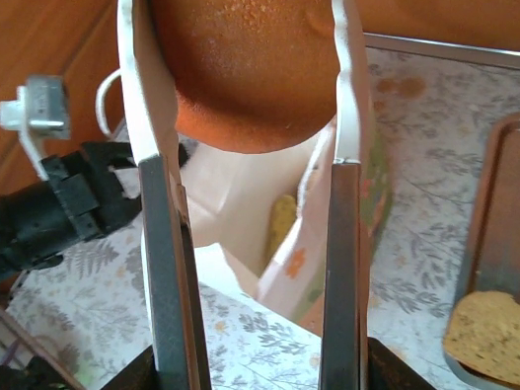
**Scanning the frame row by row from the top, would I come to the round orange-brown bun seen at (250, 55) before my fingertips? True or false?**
true

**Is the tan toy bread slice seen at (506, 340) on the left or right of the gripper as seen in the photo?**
right

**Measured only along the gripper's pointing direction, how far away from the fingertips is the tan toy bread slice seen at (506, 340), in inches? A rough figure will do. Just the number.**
9

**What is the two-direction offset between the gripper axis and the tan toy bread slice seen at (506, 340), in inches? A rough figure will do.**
10 to the right, 8 down

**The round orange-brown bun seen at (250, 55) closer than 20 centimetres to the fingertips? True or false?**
true

